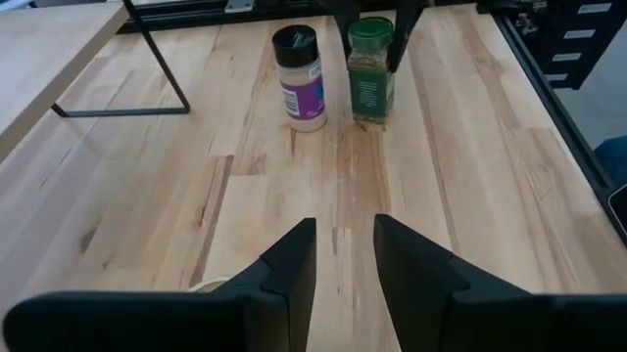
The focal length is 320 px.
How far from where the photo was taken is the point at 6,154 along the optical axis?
0.210 meters

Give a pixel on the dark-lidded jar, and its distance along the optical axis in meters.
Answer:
(298, 79), 0.326 meters

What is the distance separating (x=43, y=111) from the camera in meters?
0.234

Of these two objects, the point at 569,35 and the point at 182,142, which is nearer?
the point at 182,142

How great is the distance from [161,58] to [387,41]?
258 millimetres

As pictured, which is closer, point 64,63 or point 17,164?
point 64,63

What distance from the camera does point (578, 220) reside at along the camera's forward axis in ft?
0.920

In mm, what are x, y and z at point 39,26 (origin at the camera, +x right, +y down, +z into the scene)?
(-267, -147, 303)

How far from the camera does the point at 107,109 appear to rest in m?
0.462

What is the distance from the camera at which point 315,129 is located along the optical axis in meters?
0.383

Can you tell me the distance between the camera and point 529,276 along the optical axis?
257 millimetres

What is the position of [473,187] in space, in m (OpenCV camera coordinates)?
(0.156, 0.008, 0.314)

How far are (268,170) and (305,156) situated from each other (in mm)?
44

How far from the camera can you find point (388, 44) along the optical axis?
0.311 m

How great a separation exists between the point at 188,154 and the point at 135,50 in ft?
1.028

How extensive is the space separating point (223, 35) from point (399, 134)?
376 mm

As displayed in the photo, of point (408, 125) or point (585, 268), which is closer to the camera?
point (585, 268)

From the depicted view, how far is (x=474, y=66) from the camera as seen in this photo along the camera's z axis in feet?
1.405
